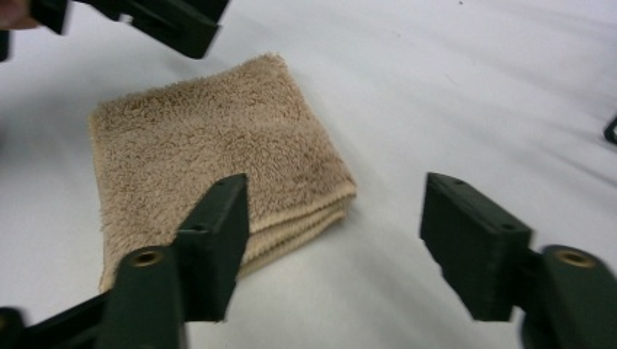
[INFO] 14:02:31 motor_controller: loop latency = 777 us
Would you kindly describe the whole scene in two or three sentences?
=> A fuzzy cloth in a tan or brown shade rests on a pale, plain surface. Dark gripper fingers appear in the foreground, and another dark object reaches in from the upper left. The rest of the surface is mostly clear.
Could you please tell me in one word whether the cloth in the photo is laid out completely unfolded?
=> Folded
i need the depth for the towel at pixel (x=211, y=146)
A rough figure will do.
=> The depth is 0.18 m.
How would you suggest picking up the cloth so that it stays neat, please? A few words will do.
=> Grip the folded edge, layers together.
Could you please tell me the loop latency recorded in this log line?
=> The recorded loop latency is 777 us.
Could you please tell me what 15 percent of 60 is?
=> It is 9.
